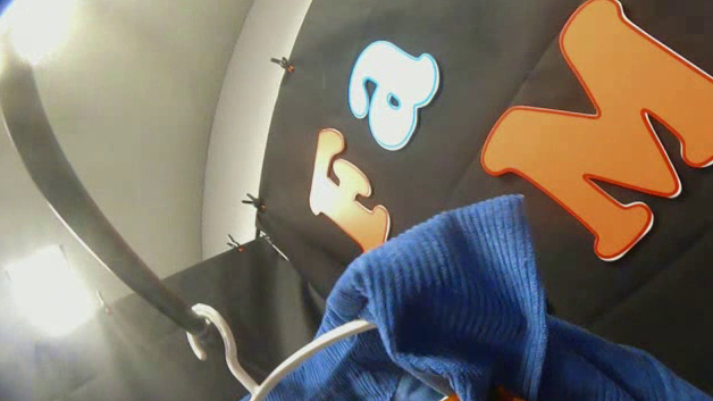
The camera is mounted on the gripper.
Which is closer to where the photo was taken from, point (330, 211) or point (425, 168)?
point (425, 168)

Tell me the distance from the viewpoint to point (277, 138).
108.2 cm

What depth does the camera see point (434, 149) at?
68.3 cm

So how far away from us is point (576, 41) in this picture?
42.7 cm

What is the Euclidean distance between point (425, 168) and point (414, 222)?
13.4 cm

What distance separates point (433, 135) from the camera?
67.8 cm

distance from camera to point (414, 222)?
76.3 cm

